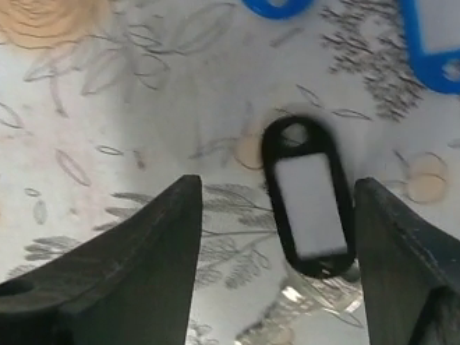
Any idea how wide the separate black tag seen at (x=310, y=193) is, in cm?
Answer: 2.2
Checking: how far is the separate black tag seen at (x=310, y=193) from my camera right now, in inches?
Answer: 6.0
